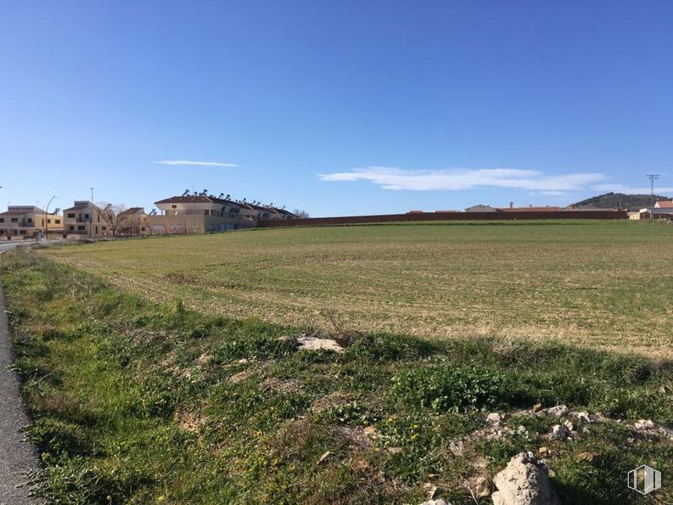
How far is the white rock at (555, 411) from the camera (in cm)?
462.9
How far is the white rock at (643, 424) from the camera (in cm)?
423.0
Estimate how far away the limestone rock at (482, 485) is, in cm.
342.0
